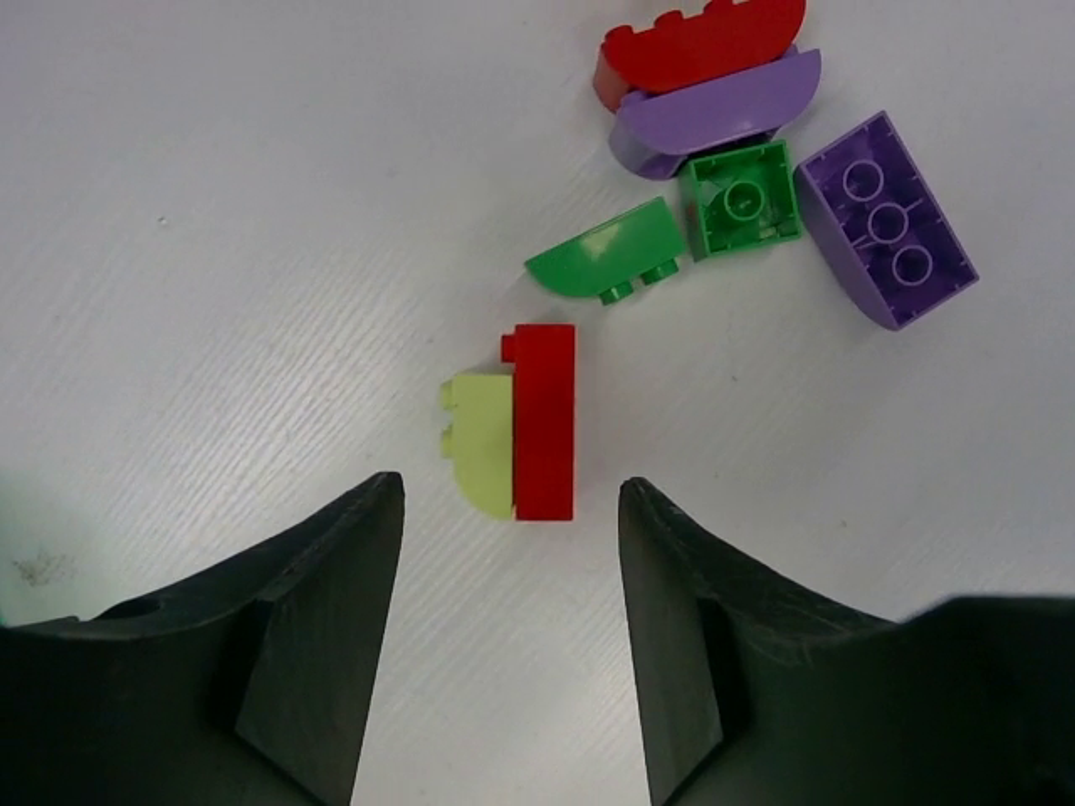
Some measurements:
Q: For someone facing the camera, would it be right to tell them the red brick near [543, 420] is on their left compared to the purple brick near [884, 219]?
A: No.
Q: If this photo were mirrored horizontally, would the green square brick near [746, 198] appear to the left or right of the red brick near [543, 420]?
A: Left.
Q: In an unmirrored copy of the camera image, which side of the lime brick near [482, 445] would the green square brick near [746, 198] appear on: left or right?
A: Right.
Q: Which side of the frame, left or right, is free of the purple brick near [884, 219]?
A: Left.
